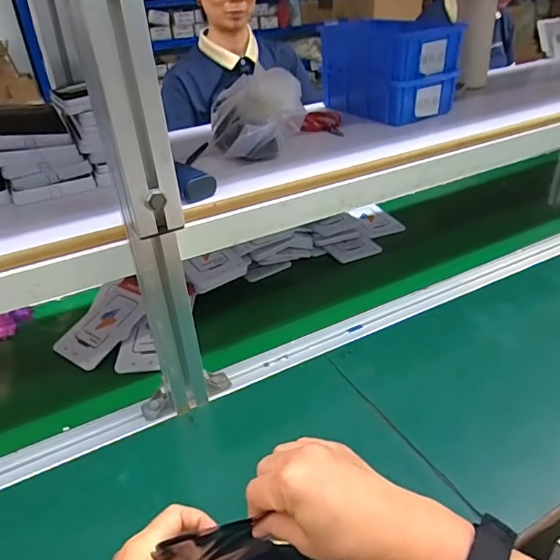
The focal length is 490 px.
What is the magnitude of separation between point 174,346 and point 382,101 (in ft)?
1.51

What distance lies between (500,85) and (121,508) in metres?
1.20

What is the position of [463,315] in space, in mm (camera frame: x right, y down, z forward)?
(262, 50, 698)

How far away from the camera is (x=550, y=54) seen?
1067 millimetres

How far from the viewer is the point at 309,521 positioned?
0.32m

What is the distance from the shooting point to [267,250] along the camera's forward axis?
0.81 metres

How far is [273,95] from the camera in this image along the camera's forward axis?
0.59 m

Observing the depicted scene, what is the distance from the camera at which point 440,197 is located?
1206 mm

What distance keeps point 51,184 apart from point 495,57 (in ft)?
5.28

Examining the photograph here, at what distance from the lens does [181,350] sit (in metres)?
0.53

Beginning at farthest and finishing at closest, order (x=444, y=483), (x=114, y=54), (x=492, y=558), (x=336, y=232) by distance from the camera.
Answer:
(x=336, y=232) > (x=444, y=483) > (x=114, y=54) > (x=492, y=558)

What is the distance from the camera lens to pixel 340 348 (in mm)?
642

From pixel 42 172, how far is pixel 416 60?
50.0cm

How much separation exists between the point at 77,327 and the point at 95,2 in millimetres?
479

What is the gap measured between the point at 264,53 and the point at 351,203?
865 millimetres

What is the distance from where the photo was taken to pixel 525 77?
1113 mm

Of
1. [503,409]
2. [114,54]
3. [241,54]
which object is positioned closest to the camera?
[114,54]

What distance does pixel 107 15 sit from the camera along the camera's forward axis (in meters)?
0.32

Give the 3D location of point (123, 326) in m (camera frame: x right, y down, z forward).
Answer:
(-0.218, 0.064, 0.680)

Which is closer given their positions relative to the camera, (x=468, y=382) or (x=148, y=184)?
(x=148, y=184)

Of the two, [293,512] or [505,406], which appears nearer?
[293,512]

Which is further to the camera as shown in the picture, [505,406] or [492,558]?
[505,406]

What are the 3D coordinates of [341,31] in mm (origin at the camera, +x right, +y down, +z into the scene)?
(91, -369, 725)
